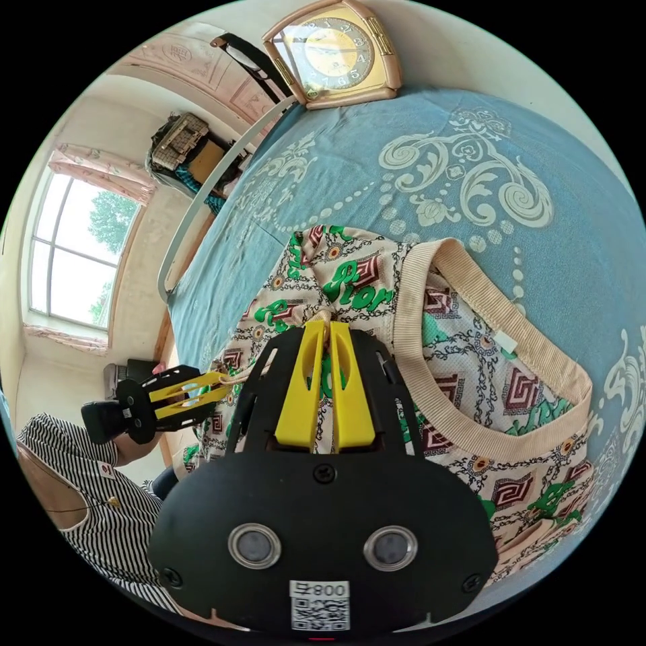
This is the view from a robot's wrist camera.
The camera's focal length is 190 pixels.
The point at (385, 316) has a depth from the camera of 19.5 centimeters.
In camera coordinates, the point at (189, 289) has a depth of 56.1 centimeters.
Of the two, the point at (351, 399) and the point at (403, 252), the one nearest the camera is the point at (351, 399).
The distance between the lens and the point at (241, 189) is 48.9 centimeters.
